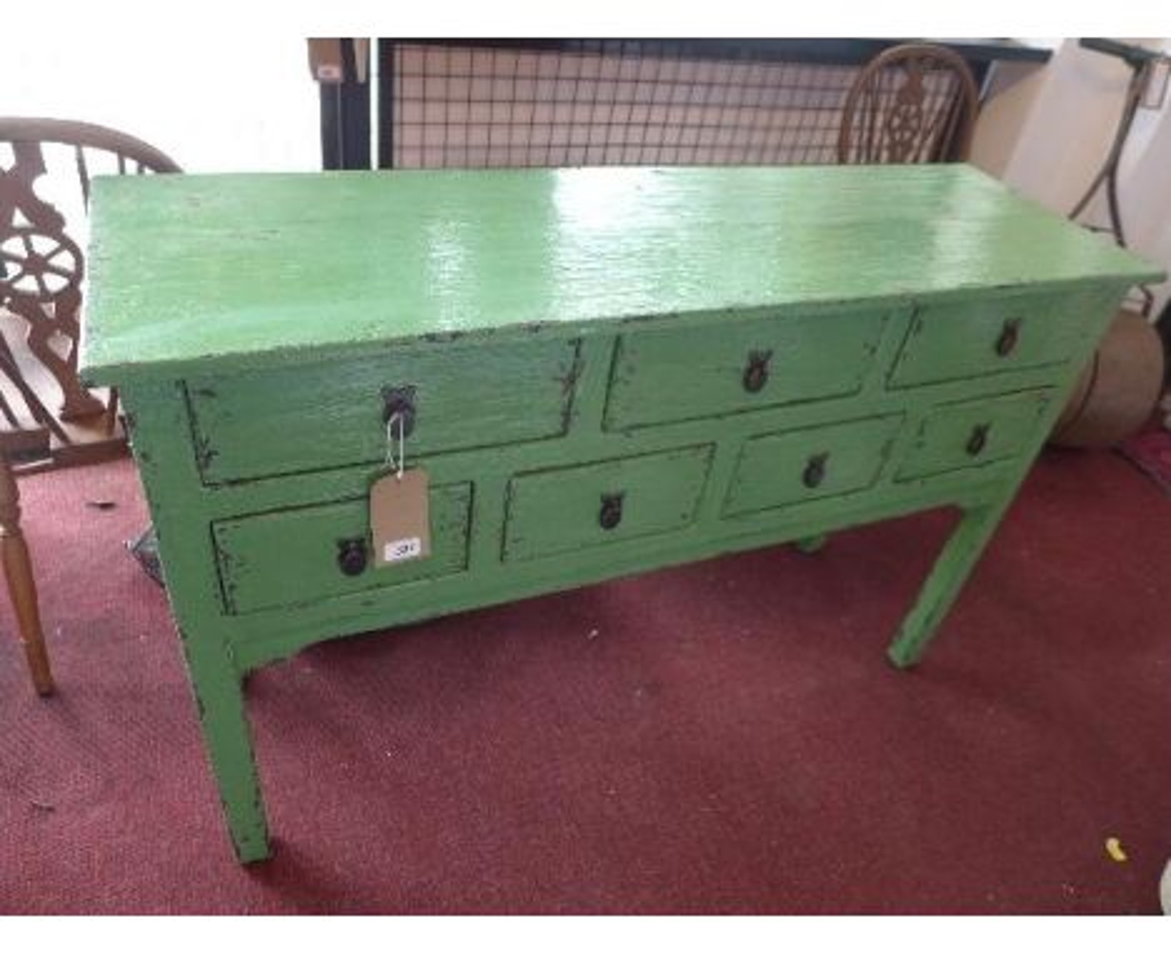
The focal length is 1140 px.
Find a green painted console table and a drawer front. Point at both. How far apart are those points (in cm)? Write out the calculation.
Green painted console table: at (564, 384), depth ≈ 120.1 cm
Drawer front: at (359, 406), depth ≈ 112.3 cm
Offset across the image ≈ 20.2 cm
Depth offset = 120.1 - 112.3 = 7.8 cm
Distance = √(offset across the image² + depth offset²) = √(20.2² + 7.8²) = 21.7 cm
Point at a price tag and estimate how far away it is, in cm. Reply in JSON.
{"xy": [401, 516], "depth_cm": 120.2}
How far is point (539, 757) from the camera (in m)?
1.713
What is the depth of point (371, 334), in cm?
107.0
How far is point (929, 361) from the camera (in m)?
1.428
